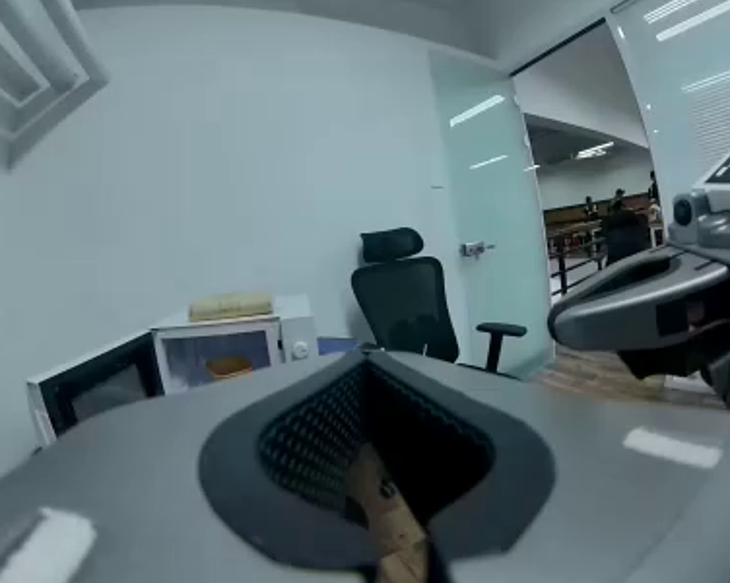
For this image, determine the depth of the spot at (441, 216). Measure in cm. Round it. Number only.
165
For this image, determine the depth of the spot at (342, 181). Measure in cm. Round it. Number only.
139
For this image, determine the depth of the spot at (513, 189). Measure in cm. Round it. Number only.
186
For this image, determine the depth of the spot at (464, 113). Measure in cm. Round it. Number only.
166
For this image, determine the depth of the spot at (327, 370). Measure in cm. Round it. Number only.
11
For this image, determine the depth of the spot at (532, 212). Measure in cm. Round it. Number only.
194
